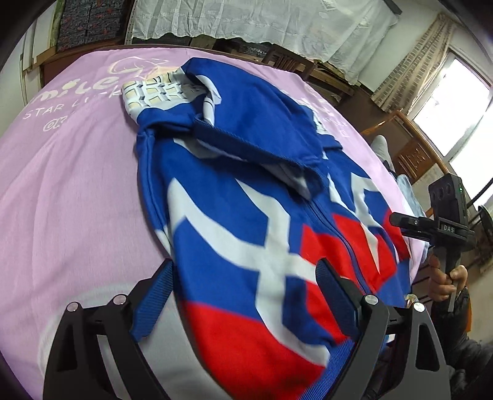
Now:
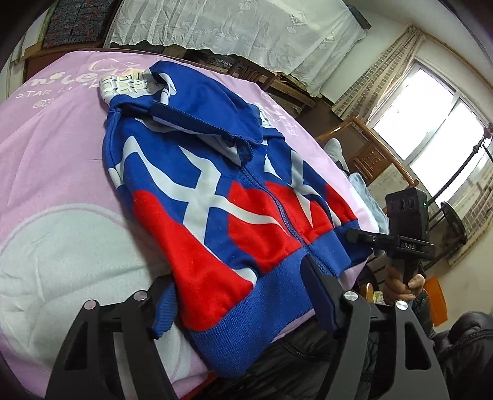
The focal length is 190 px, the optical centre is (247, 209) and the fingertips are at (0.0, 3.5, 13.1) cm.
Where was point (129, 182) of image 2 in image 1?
[184, 256]
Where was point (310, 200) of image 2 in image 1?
[376, 236]
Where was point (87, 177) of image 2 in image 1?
[125, 243]
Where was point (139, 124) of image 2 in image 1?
[180, 150]
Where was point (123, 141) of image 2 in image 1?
[165, 187]
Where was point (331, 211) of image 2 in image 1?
[394, 248]
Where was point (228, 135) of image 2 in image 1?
[296, 164]
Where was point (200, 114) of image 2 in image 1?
[257, 133]
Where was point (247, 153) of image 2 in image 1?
[319, 189]
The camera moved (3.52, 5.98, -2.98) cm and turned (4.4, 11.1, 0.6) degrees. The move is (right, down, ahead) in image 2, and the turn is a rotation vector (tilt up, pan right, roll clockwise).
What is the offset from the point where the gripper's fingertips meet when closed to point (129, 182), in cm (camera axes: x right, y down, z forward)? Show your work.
Same point in image 1: (184, 256)
Lens distortion: too large to triangulate
Depth ~ 12.2 cm
Right of the camera ~ -8.9 cm
Down from the camera ~ -2.0 cm
Offset = (right, down, depth) - fingertips = (-8.9, -2.0, 12.2) - (0.0, 3.5, 13.1) = (-8.9, -5.5, -0.9) cm
Between the fingers? no
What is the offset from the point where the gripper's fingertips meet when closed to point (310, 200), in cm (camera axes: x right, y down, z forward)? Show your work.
Same point in image 1: (376, 236)
Lens distortion: too large to triangulate
Depth ~ 25.3 cm
Right of the camera ~ 8.7 cm
Down from the camera ~ -1.2 cm
Offset = (right, down, depth) - fingertips = (8.7, -1.2, 25.3) - (0.0, 3.5, 13.1) = (8.7, -4.7, 12.2) cm
Between the fingers? no
